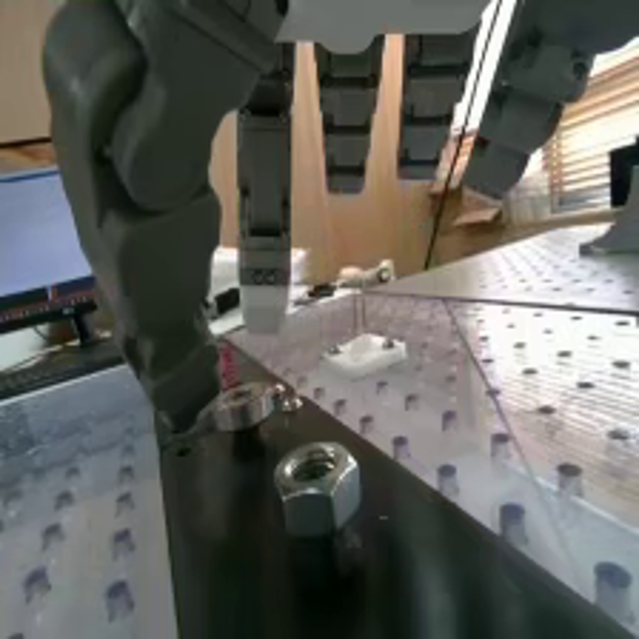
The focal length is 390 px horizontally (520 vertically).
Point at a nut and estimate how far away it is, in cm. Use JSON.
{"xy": [318, 489], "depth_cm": 8.5}
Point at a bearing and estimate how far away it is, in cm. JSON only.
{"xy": [246, 409], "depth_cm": 14.6}
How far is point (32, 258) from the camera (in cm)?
90.9
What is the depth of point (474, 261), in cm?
54.0
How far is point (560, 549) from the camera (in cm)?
9.1
